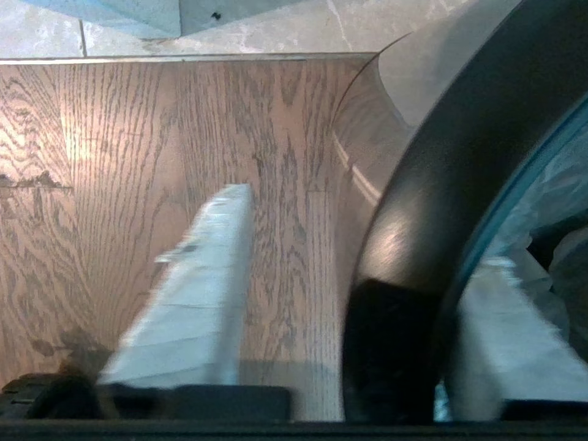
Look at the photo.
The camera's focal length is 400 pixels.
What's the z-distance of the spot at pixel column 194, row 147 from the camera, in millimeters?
419 millimeters
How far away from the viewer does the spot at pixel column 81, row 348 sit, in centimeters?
50.6 centimeters
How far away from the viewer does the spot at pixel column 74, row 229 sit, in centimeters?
45.9 centimeters
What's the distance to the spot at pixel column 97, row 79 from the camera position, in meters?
0.409 meters
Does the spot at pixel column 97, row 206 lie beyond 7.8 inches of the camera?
Yes
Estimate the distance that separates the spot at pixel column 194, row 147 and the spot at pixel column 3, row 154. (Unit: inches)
8.8 inches
